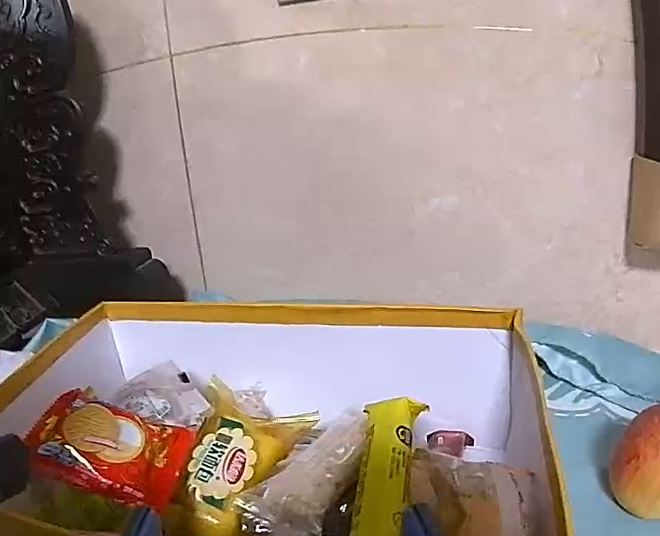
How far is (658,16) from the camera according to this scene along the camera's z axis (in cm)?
37.0

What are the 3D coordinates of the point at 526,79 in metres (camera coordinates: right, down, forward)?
(0.187, -0.188, 0.466)

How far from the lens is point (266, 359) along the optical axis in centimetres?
39.1

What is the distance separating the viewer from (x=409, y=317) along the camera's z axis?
0.352 metres

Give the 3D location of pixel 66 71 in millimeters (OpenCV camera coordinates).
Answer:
(-269, -223, 492)

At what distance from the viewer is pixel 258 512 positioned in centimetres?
22.3

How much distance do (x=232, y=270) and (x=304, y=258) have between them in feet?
0.299

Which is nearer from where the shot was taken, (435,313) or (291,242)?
(435,313)

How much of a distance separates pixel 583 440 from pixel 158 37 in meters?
0.582

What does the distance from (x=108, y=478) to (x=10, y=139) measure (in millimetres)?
474

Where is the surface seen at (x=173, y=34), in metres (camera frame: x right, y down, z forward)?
(-0.164, -0.268, 0.536)

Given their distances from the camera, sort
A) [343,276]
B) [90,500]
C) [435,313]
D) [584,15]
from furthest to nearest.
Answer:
1. [343,276]
2. [584,15]
3. [435,313]
4. [90,500]

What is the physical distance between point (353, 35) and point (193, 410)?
386 mm

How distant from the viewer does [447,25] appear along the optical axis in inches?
18.44

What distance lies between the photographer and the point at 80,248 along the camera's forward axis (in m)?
0.566

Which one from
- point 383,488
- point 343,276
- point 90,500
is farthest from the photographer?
point 343,276

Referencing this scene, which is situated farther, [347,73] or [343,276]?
[343,276]

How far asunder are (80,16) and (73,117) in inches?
6.24

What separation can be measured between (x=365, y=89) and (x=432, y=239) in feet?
0.548

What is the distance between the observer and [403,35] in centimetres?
48.3

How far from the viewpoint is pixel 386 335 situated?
36.1 centimetres

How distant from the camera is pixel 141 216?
627 mm

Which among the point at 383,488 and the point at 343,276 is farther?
the point at 343,276
